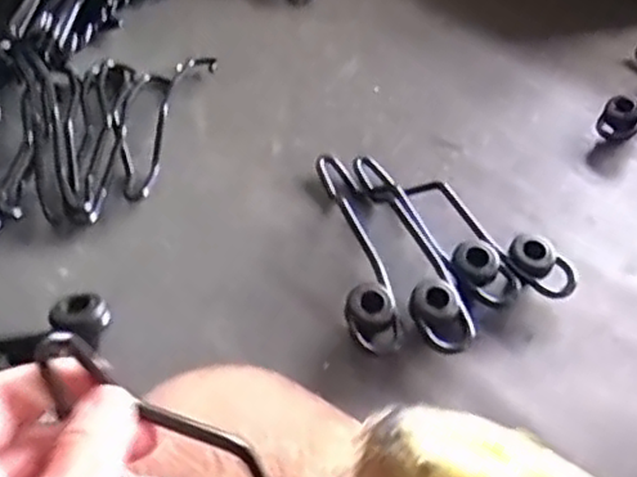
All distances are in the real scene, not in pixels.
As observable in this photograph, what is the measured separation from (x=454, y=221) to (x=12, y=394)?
36.1cm

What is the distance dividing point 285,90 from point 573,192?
10.94 inches

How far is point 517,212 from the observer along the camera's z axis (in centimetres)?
58.8

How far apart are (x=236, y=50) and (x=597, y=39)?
1.243 feet

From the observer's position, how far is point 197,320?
517 mm

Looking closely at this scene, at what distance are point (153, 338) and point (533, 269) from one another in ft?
0.866

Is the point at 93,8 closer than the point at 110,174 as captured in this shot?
No

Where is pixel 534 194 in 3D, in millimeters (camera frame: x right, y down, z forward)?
(176, -36, 602)

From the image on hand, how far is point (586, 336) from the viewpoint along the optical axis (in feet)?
1.620

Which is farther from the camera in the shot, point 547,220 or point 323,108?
point 323,108

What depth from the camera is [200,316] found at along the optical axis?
51.9 cm

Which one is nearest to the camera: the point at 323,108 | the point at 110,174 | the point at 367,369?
the point at 367,369

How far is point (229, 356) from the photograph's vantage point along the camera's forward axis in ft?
1.651

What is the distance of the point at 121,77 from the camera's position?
69.8 cm

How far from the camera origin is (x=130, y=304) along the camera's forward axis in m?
0.526

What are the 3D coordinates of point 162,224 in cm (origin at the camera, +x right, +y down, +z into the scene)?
(-11.8, -1.1, 56.9)

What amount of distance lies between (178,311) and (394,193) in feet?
0.576

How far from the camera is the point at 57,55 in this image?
0.686m

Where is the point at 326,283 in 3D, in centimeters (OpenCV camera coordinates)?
(0.6, 3.2, 52.8)

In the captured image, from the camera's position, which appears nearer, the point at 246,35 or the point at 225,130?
the point at 225,130

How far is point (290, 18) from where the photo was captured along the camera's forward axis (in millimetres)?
790

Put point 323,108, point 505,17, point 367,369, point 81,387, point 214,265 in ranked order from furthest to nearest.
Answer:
point 505,17 → point 323,108 → point 214,265 → point 367,369 → point 81,387

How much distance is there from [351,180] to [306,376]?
0.181 metres
